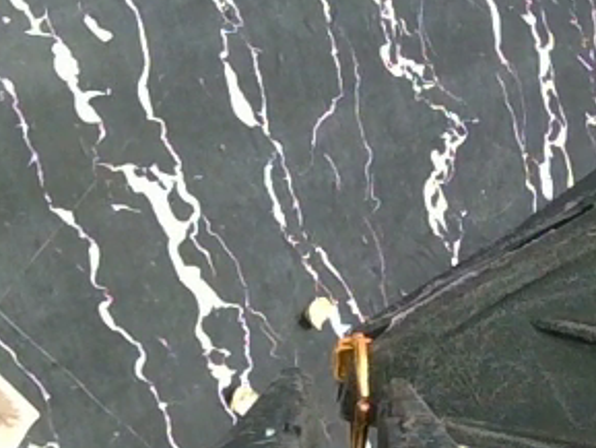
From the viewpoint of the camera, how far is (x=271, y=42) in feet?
1.249

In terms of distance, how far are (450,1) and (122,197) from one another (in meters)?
0.234

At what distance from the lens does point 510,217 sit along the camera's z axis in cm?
48.6

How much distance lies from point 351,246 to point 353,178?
0.031 metres

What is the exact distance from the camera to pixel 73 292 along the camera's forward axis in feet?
0.993

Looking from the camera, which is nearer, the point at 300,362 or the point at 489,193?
the point at 300,362

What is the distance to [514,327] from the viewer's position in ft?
0.474

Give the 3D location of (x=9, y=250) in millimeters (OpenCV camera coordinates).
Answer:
(-91, 9, 290)

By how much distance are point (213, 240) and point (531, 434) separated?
0.213m

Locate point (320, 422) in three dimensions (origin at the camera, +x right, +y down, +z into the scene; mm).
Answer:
(10, 83, 370)

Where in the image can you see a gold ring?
[345,370]

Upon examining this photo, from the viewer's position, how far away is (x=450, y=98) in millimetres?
461

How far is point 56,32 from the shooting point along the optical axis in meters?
0.313

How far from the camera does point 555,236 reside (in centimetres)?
14.5

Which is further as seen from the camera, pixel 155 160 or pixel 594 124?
pixel 594 124

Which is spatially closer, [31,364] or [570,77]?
[31,364]

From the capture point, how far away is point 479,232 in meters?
0.463
